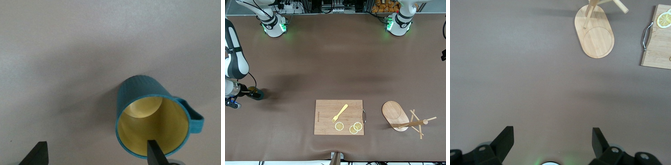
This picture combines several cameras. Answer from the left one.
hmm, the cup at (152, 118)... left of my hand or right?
Right
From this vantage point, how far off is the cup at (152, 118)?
27.5cm
